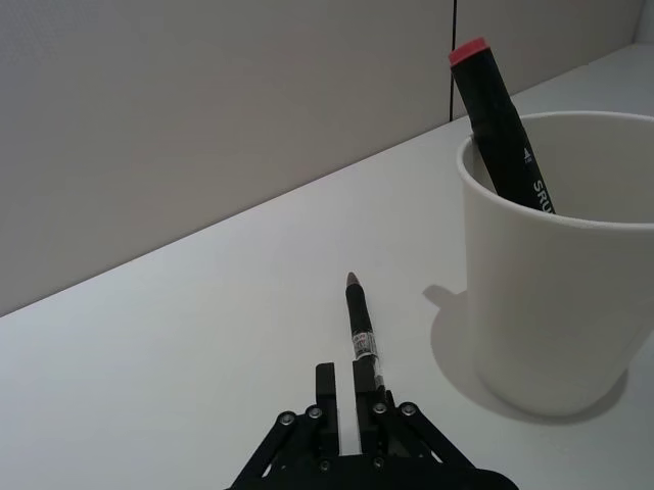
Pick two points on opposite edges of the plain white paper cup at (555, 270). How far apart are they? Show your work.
True span: about 13.6 cm
Edges: (555, 112), (555, 414)
Span in the image = 414 - 112 = 302 px
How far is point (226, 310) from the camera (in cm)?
28.0
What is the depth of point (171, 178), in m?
0.331
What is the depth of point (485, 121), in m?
0.156
